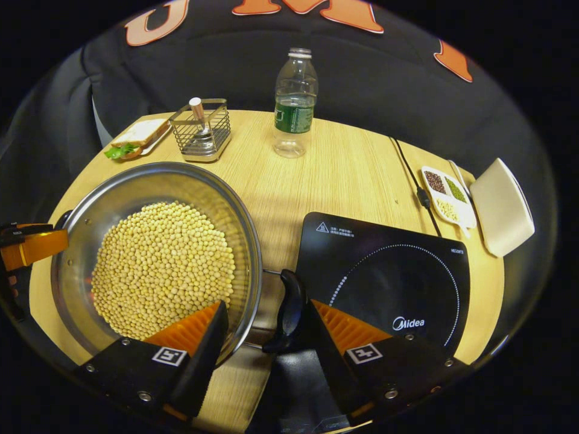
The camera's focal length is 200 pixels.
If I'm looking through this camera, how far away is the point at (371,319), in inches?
5.7
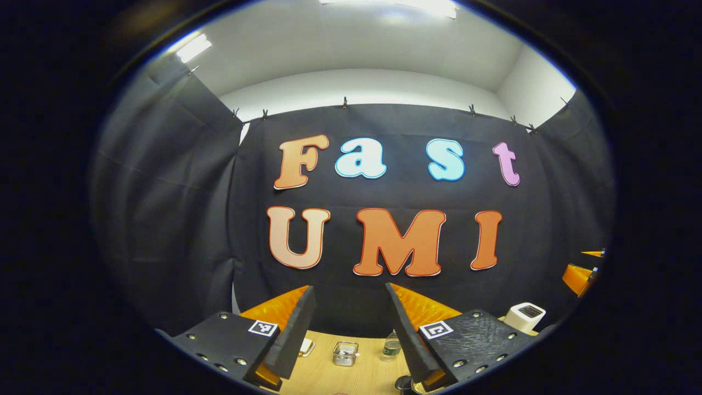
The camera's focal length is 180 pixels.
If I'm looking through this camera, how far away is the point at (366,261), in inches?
23.6
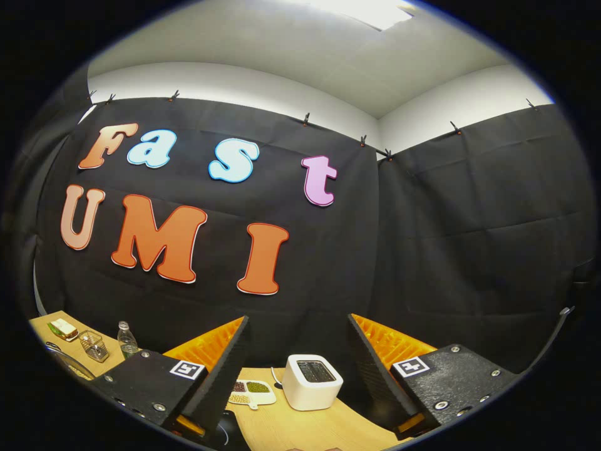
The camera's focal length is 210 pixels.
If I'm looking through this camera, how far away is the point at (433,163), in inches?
37.2
